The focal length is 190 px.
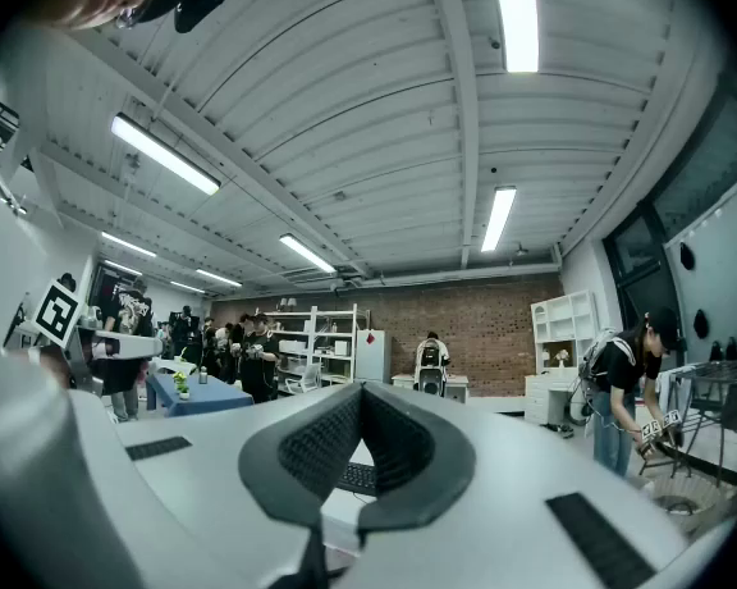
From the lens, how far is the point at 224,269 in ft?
14.455

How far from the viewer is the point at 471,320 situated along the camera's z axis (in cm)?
334.3

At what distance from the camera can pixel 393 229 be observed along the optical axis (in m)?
2.770

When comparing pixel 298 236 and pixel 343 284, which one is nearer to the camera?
pixel 298 236

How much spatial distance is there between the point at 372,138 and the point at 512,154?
1.325 m

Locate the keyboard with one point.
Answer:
[355,476]

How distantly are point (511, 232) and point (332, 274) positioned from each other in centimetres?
340.6

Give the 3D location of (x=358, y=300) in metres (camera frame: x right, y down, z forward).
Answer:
(-0.219, 0.132, 4.374)

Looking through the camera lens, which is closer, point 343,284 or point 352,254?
point 352,254

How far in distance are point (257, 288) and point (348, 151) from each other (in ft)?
16.426

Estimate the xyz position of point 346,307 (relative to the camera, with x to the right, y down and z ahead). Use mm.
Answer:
(-522, 315, 4452)

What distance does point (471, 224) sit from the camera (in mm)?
2180

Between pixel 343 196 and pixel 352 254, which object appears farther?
pixel 352 254

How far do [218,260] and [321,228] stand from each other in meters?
3.156

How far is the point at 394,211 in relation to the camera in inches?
93.13

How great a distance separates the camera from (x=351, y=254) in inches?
134.24

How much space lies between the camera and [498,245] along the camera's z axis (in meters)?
2.883

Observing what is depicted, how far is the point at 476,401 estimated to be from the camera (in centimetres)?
292.8
